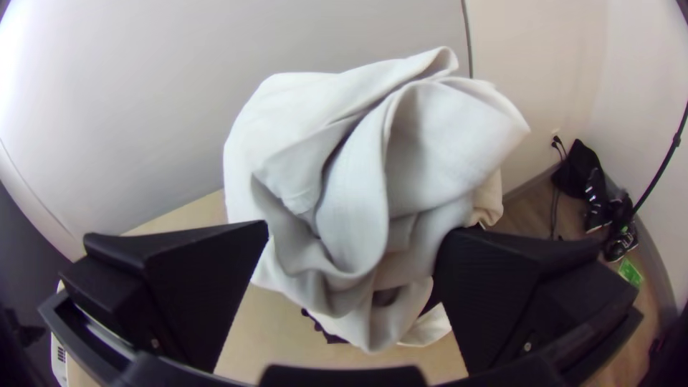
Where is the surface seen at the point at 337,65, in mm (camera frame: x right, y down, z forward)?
(-14, -211, 497)

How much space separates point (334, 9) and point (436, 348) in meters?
0.555

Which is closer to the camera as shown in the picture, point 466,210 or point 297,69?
point 466,210

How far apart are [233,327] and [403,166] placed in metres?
0.328

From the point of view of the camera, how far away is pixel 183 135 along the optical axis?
1.664 feet

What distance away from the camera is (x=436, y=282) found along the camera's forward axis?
3.42 inches

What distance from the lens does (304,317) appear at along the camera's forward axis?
0.826 ft

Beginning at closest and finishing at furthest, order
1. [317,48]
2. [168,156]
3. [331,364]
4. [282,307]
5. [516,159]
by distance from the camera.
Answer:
[331,364]
[282,307]
[317,48]
[168,156]
[516,159]

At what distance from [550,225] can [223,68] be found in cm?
153.8

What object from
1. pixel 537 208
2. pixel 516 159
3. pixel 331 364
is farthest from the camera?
pixel 537 208

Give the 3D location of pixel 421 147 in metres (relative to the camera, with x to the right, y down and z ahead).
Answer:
(0.026, -0.006, 0.080)

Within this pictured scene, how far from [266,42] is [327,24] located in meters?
0.127

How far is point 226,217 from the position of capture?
0.412 meters

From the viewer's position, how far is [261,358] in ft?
0.716

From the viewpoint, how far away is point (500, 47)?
52.3 centimetres

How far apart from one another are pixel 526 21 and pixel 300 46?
63.8cm

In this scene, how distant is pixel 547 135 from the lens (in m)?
0.835

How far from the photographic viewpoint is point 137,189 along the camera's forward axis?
1.848ft

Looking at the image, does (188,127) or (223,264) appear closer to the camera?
(223,264)

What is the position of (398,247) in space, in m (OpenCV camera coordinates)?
(0.019, 0.030, 0.083)

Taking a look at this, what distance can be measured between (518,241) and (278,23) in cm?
49.5

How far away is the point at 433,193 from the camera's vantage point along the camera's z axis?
3.10 inches

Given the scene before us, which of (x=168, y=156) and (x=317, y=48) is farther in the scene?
(x=168, y=156)
